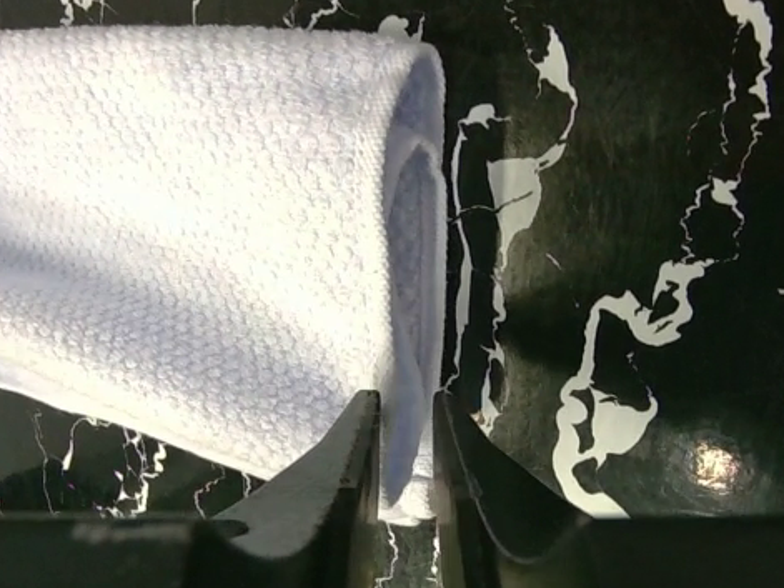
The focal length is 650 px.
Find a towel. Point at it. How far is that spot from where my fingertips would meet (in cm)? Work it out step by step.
Where the fingertips would meet: pixel (405, 408), depth ~ 14.9 cm
Towel: pixel (157, 234), depth ~ 17.4 cm
Forward = object depth - fingertip depth = 17.4 - 14.9 = 2.5 cm
Right of the fingertips ~ -6.7 cm
Down from the fingertips ~ -4.3 cm
Distance = sqrt(forward**2 + right**2 + down**2) = sqrt(2.5**2 + (-6.7)**2 + (-4.3)**2) = 8.3 cm
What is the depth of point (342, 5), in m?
0.162
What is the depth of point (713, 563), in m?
0.033
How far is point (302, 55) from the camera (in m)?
0.144
